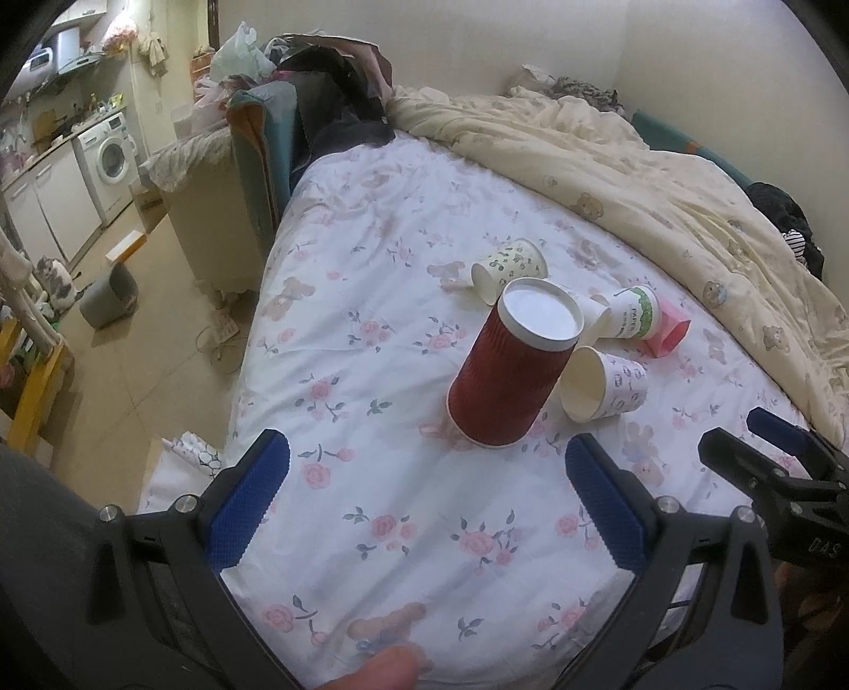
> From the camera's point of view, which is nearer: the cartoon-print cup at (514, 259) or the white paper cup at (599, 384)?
white paper cup
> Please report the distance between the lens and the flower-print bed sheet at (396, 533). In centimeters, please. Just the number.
20.3
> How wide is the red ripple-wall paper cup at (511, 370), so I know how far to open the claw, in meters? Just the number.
0.065
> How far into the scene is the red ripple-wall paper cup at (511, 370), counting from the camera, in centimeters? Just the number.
20.9
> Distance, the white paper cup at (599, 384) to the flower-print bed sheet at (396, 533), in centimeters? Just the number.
20.3
